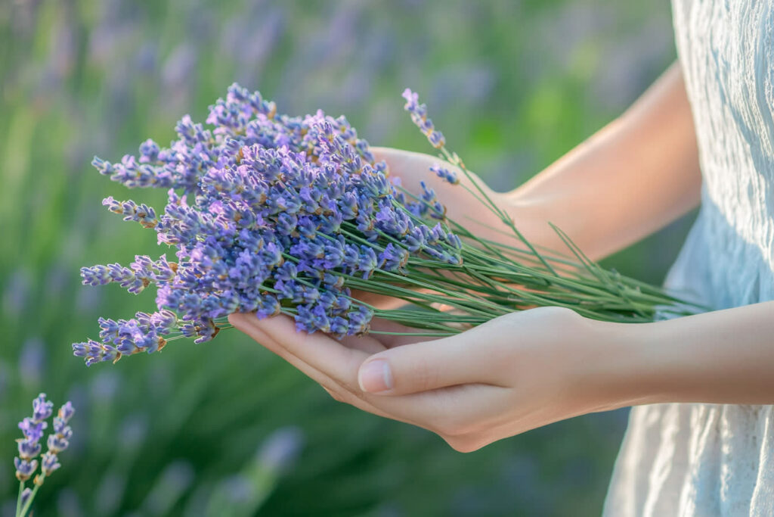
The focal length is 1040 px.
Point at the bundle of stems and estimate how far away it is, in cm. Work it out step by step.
Position in the image: (328, 238)
Edge pixels: (109, 210), (700, 308)
Span in the image = sqrt((700 - 109)^2 + (308 - 210)^2) = 599 px
Actual span: about 27.0 cm
Distance = focal length * actual span / span in the image = 1040 * 27.0 / 599 = 46.9 cm
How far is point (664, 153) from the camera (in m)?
0.642
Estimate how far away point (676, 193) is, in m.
0.658
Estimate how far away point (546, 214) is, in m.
0.620
